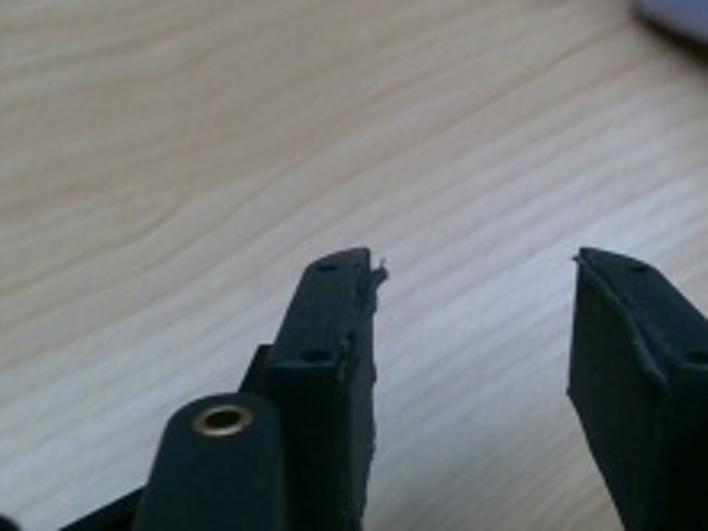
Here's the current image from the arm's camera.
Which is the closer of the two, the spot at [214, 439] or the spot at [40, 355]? I'd say the spot at [214, 439].
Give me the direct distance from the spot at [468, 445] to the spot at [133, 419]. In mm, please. About 65 mm apart.
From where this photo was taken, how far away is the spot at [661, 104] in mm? Estimated at 183 mm.
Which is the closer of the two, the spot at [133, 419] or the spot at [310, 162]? It looks like the spot at [133, 419] is nearer.
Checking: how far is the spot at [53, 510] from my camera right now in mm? Maybe 130 mm.
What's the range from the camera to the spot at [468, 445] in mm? The camera is 132 mm from the spot at [468, 445].
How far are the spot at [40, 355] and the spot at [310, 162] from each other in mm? approx 75 mm
